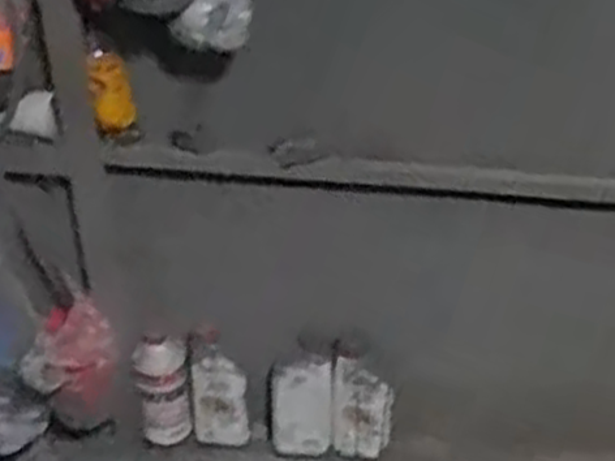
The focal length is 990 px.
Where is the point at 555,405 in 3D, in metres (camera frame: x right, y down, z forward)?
(0.401, 0.283, 1.584)

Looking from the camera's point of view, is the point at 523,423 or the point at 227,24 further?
the point at 523,423

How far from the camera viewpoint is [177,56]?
1.23 meters

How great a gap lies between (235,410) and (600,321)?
632 millimetres

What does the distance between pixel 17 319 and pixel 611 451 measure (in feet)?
3.06

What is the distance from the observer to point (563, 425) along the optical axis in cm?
158.8

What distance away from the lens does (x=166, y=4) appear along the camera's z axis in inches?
43.22

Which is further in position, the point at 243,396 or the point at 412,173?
the point at 243,396

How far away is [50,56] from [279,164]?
336mm

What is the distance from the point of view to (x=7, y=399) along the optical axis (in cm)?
139.9

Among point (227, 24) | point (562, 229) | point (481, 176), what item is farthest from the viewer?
point (562, 229)

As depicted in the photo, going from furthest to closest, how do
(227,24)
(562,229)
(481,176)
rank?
(562,229) > (481,176) > (227,24)

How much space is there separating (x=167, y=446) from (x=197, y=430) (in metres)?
0.05

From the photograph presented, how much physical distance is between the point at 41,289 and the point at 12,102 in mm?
284

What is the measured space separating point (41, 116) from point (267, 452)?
2.149 feet

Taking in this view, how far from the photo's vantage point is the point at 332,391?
151.7cm

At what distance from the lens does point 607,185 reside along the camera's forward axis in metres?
1.25

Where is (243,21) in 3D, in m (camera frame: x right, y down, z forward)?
(-0.073, -0.238, 1.134)

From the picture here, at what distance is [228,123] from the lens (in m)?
1.61

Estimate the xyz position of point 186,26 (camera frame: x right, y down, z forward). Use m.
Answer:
(-0.139, -0.235, 1.154)

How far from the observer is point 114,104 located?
128.5cm

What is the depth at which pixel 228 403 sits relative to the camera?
5.051 ft

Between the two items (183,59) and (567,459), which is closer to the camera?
(183,59)
